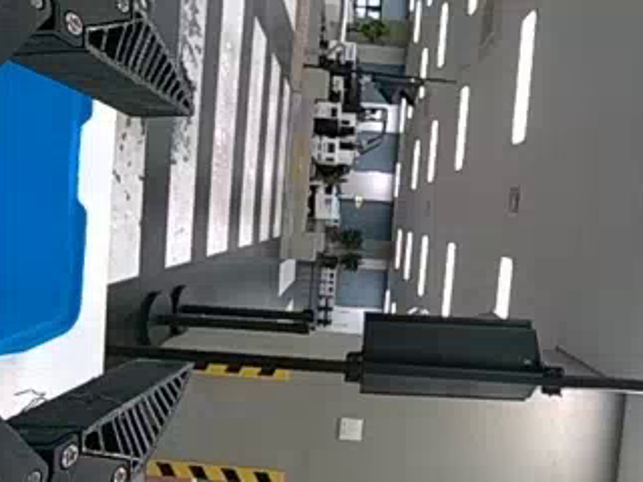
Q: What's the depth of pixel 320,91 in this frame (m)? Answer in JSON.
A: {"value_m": 6.83}
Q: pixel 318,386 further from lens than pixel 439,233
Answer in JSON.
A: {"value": false}
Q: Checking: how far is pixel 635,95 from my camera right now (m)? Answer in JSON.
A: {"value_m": 2.46}
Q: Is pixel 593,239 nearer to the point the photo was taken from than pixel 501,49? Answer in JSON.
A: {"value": true}
